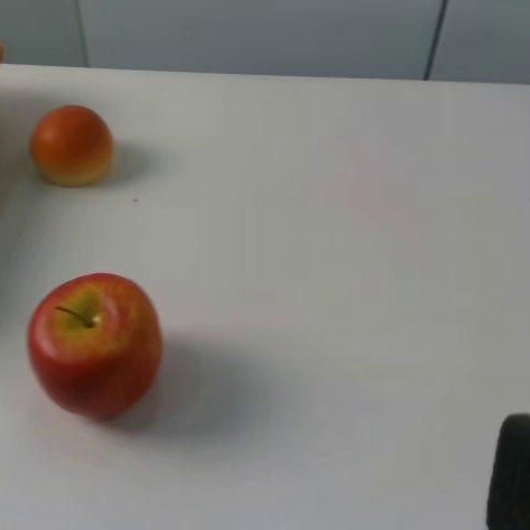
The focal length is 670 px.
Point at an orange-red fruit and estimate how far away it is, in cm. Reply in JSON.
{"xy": [73, 143], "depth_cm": 53.2}
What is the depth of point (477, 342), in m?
0.438
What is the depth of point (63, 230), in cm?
52.3
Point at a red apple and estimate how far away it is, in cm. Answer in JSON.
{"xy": [95, 334], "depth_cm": 37.3}
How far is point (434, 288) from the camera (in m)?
0.470
